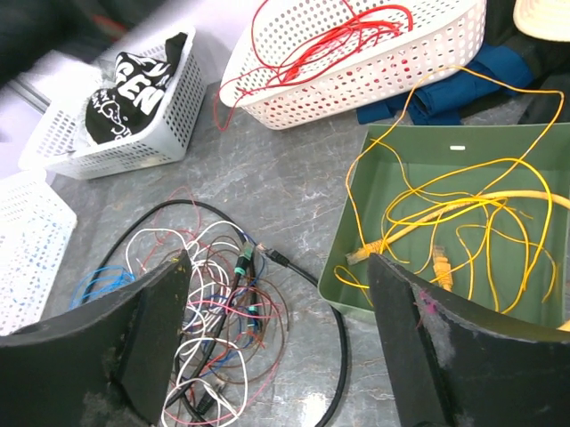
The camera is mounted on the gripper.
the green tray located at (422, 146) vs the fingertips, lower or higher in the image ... higher
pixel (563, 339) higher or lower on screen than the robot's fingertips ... lower
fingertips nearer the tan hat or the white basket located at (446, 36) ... the white basket
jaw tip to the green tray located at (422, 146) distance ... 288 millimeters
